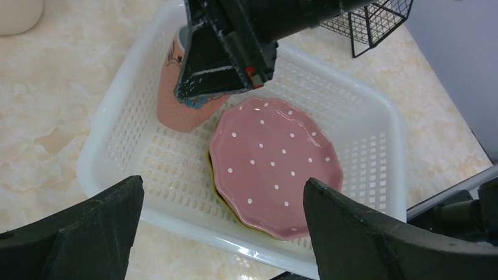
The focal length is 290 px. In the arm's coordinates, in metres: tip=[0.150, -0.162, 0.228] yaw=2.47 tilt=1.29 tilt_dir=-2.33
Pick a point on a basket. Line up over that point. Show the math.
Basket: at (132, 147)
Where the gripper would land: (178, 219)
Error right in the picture ≈ -0.047 m
Error up in the picture ≈ 0.094 m
Picture right, in the arm's axes = (cos(yaw), sin(yaw)) = (cos(2.47), sin(2.47)) = (-0.783, 0.622)
Picture up, in the arm's axes = (-sin(yaw), cos(yaw)) = (-0.622, -0.783)
Move = error right × picture right + error up × picture up = -0.047 × (-0.783, 0.622) + 0.094 × (-0.622, -0.783) = (-0.022, -0.103) m
New position = tip + move = (0.150, -0.162) + (-0.022, -0.103) = (0.128, -0.265) m
Distance to move = √((-0.022)² + (-0.103)²) = 0.105 m
Lined up already (within 0.02 m)? 0.105 ≥ 0.02, so no
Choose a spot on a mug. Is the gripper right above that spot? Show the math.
Mug: at (181, 117)
Where the gripper would land: (178, 219)
Error right in the picture ≈ 0.000 m
Error up in the picture ≈ 0.114 m
Picture right, in the arm's axes = (cos(yaw), sin(yaw)) = (cos(2.47), sin(2.47)) = (-0.783, 0.622)
Picture up, in the arm's axes = (-sin(yaw), cos(yaw)) = (-0.622, -0.783)
Move = error right × picture right + error up × picture up = 0.000 × (-0.783, 0.622) + 0.114 × (-0.622, -0.783) = (-0.071, -0.089) m
New position = tip + move = (0.150, -0.162) + (-0.071, -0.089) = (0.079, -0.251) m
Distance to move = √((-0.071)² + (-0.089)²) = 0.114 m
Lined up (within 0.02 m)? 0.114 ≥ 0.02, so no
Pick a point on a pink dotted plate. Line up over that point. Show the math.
Pink dotted plate: at (271, 147)
Where the gripper would land: (178, 219)
Error right in the picture ≈ 0.133 m
Error up in the picture ≈ 0.115 m
Picture right, in the arm's axes = (cos(yaw), sin(yaw)) = (cos(2.47), sin(2.47)) = (-0.783, 0.622)
Picture up, in the arm's axes = (-sin(yaw), cos(yaw)) = (-0.622, -0.783)
Move = error right × picture right + error up × picture up = 0.133 × (-0.783, 0.622) + 0.115 × (-0.622, -0.783) = (-0.176, -0.007) m
New position = tip + move = (0.150, -0.162) + (-0.176, -0.007) = (-0.026, -0.169) m
Distance to move = √((-0.176)² + (-0.007)²) = 0.176 m
Lined up already (within 0.02 m)? 0.176 ≥ 0.02, so no
